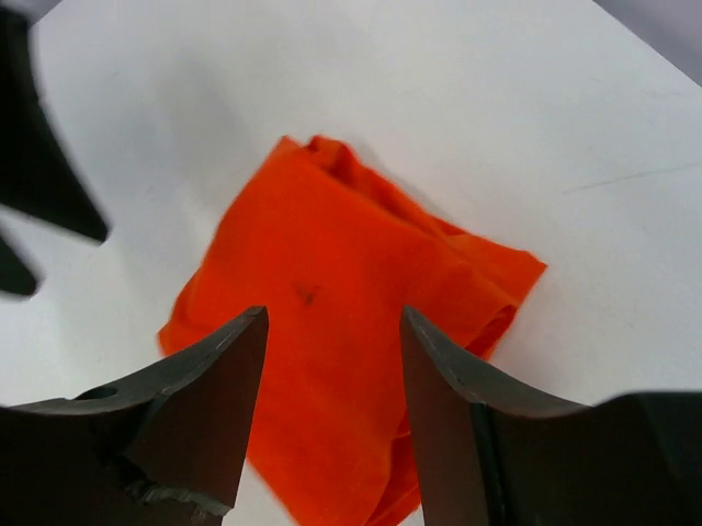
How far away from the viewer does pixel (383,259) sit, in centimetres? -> 24 centimetres.
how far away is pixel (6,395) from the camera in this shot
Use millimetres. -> 372 millimetres.
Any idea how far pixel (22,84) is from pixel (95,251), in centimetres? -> 20 centimetres.
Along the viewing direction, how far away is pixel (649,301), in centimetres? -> 23 centimetres.
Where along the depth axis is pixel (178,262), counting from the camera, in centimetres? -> 35 centimetres.
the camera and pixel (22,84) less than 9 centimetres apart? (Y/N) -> N.
